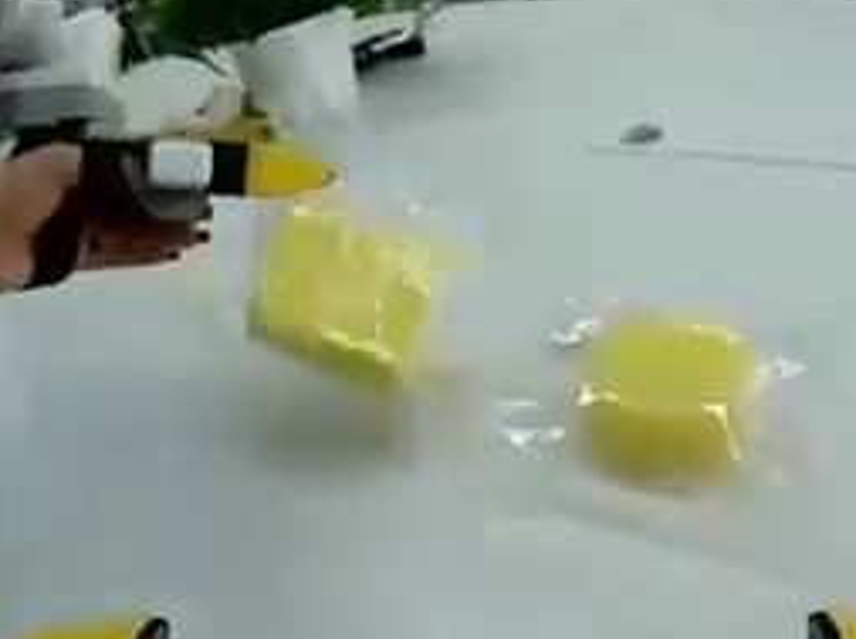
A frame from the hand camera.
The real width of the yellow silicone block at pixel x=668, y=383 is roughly 7.3cm.
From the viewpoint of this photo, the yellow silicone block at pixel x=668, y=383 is 31.0cm away.
